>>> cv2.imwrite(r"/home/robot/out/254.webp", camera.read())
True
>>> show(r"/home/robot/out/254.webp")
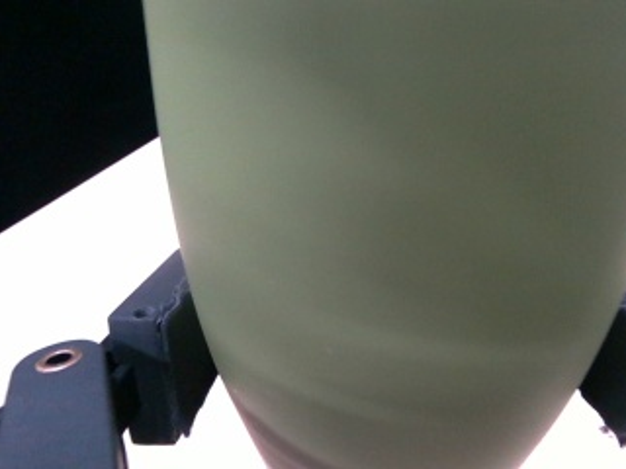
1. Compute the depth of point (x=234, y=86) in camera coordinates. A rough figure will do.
Roughly 4 cm from the viewpoint.
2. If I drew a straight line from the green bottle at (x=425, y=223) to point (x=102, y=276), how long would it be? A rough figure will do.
About 41 cm apart.
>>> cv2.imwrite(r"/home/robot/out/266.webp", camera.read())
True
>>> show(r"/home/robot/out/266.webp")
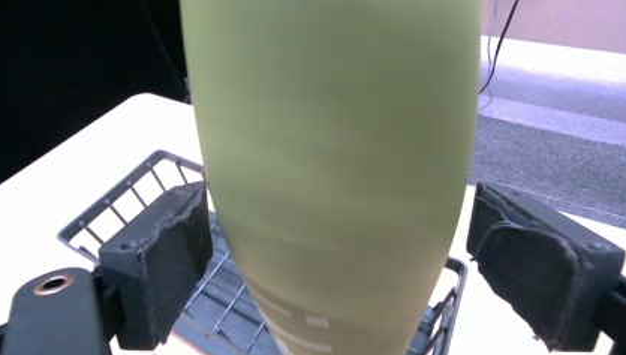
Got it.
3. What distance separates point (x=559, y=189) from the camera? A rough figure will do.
Roughly 119 cm from the viewpoint.
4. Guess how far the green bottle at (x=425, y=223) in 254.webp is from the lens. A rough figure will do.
Maybe 4 cm.
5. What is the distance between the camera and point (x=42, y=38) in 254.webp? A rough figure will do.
85 cm.
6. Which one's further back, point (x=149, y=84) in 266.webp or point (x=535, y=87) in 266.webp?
That's point (x=535, y=87) in 266.webp.
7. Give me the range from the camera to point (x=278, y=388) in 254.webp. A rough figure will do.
About 6 cm from the camera.
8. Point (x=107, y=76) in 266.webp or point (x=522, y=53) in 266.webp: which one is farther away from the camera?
The more distant is point (x=522, y=53) in 266.webp.
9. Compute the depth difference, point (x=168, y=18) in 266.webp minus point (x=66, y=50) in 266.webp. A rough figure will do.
That's about 30 cm.
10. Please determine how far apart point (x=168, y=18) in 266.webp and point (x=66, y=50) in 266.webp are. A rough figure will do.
Around 42 cm, point to point.
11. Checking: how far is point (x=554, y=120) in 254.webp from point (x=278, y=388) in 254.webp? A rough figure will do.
About 5 cm.
